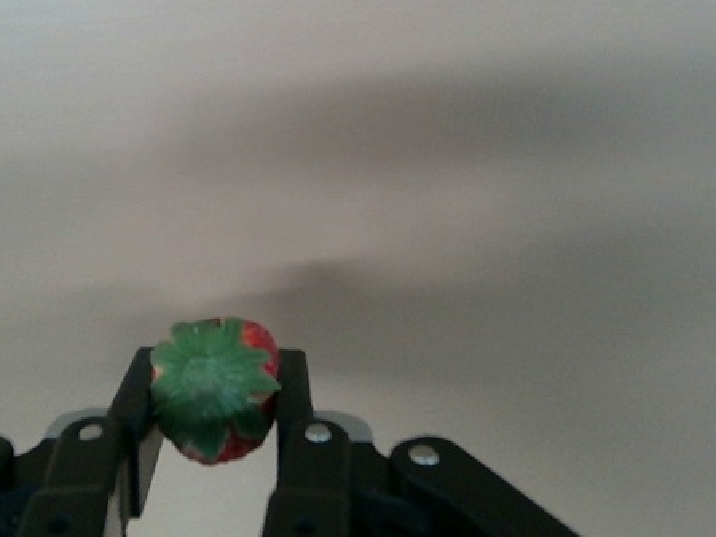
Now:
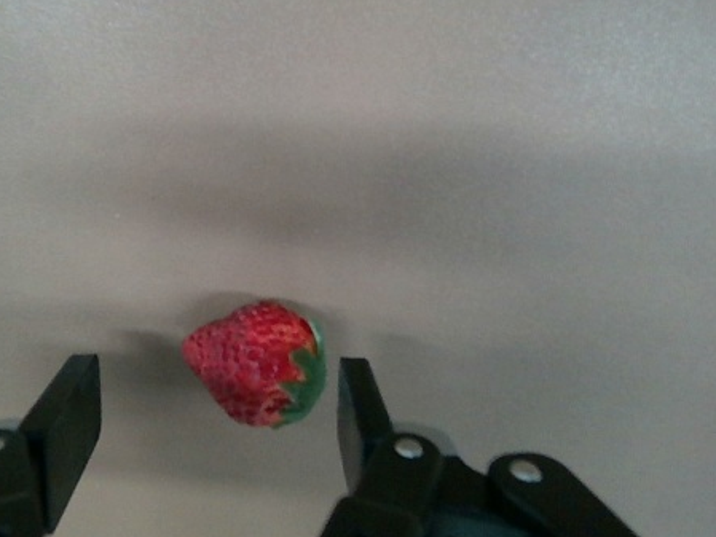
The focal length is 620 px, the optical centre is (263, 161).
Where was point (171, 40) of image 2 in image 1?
out of view
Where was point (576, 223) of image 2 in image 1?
out of view
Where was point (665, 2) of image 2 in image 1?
out of view
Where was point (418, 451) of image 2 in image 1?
on the gripper
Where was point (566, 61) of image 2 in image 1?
out of view
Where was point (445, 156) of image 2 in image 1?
out of view
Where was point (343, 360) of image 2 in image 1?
on the gripper
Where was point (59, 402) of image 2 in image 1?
on the gripper
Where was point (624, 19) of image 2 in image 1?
out of view
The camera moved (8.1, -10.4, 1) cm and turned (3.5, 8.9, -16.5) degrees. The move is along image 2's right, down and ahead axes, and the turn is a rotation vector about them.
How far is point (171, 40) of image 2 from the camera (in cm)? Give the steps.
Match in image 1: out of view, so can't triangulate
Depth by eye ≈ 16.7 cm
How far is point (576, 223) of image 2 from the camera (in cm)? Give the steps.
Match in image 1: out of view, so can't triangulate
Depth by eye ≈ 17.8 cm
